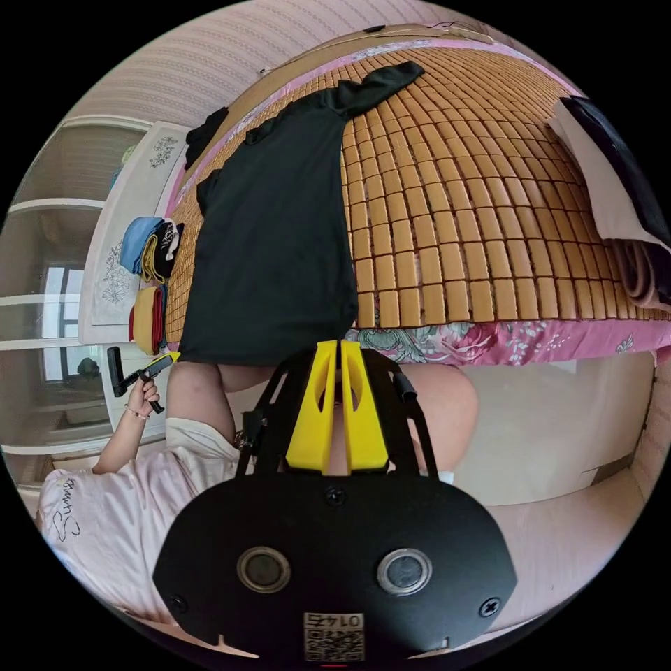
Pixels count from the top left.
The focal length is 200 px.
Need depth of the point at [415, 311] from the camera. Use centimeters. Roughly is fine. 17 cm
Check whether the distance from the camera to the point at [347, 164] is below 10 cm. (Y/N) N
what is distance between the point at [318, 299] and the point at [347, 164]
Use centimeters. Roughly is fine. 19 cm
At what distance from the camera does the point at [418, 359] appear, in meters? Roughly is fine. 0.19 m
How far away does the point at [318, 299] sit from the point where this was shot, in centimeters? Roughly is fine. 21 cm
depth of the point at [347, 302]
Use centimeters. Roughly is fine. 20 cm
